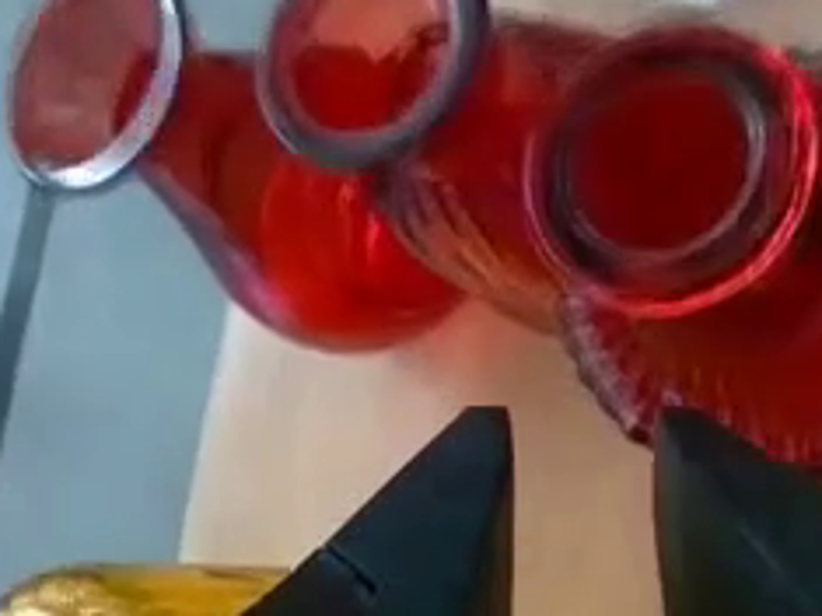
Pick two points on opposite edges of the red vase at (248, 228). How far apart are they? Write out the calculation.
Physical size: about 9.4 cm
Opposite edges: (34, 14), (368, 348)
Size in pixels = sqrt((368 - 34)^2 + (348 - 14)^2) = 472 px
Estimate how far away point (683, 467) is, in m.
0.092
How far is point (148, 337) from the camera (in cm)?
173.0
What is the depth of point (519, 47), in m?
0.161
